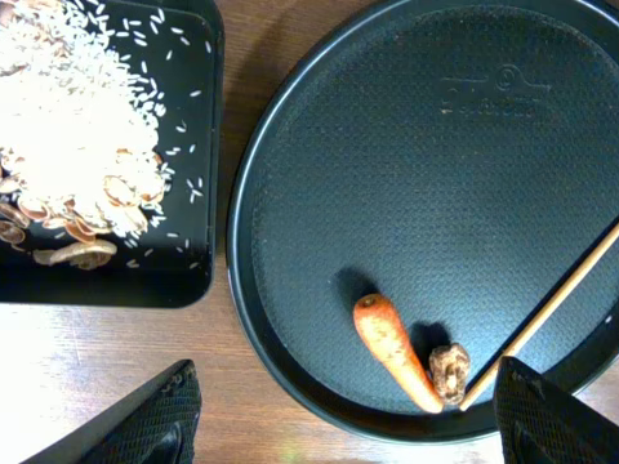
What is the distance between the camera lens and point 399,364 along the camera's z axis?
311 mm

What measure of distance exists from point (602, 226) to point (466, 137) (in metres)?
0.146

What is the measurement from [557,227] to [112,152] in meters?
0.325

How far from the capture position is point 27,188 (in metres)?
0.273

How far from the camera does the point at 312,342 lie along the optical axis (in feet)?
1.080

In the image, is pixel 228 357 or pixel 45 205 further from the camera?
pixel 228 357

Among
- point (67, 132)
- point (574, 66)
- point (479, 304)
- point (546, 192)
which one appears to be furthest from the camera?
point (479, 304)

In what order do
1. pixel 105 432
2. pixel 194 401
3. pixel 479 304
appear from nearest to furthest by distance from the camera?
pixel 105 432 → pixel 194 401 → pixel 479 304

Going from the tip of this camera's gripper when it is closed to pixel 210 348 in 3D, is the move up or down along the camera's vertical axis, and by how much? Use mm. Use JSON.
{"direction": "down", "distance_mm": 55}

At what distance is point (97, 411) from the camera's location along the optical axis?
13.24 inches

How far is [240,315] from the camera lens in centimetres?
29.6

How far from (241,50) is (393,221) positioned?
0.501 feet

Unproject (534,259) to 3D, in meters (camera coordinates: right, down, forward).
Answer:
(0.183, 0.023, 0.324)

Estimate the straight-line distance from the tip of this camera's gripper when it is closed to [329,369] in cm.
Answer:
25.5

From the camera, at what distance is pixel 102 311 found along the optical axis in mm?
312

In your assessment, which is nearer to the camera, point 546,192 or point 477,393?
point 546,192

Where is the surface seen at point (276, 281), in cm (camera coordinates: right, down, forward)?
(-2.3, 3.6, 31.2)

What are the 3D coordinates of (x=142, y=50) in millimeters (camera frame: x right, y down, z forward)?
(-99, -108, 260)

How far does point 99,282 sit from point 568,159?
346 mm

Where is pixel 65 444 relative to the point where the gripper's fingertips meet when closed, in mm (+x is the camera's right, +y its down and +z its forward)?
(-44, -3, -31)

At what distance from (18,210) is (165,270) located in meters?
0.094

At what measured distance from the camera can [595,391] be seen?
37.7 centimetres

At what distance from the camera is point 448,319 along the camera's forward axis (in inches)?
13.12

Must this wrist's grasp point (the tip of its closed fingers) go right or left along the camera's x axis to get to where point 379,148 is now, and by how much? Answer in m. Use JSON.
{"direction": "right", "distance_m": 0.041}

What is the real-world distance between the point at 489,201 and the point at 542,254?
0.069m

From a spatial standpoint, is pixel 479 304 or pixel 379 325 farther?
pixel 479 304

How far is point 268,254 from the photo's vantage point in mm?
305
